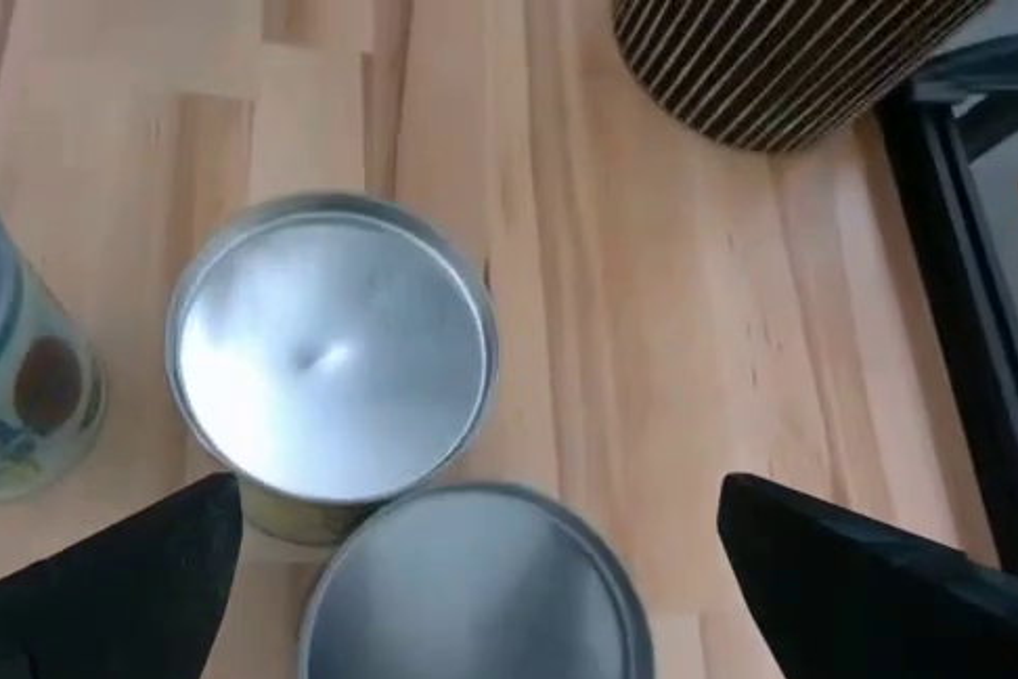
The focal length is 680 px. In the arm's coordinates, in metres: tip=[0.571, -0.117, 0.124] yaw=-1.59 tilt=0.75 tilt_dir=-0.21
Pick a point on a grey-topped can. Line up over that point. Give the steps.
Grey-topped can: at (476, 652)
Where the gripper would land: (453, 526)
Gap right in the picture ≈ 0.004 m
Gap up in the picture ≈ -0.024 m
Picture right, in the arm's axes = (cos(yaw), sin(yaw)) = (cos(-1.59), sin(-1.59)) = (-0.019, -1.000)
Picture up, in the arm's axes = (-sin(yaw), cos(yaw)) = (1.000, -0.019)
Move = gap right × picture right + gap up × picture up = 0.004 × (-0.019, -1.000) + (-0.024) × (1.000, -0.019) = (-0.024, -0.004) m
New position = tip + move = (0.571, -0.117) + (-0.024, -0.004) = (0.547, -0.121) m
Distance to move = √((-0.024)² + (-0.004)²) = 0.024 m
Lined up already (within 0.02 m)? 0.024 ≥ 0.02, so no
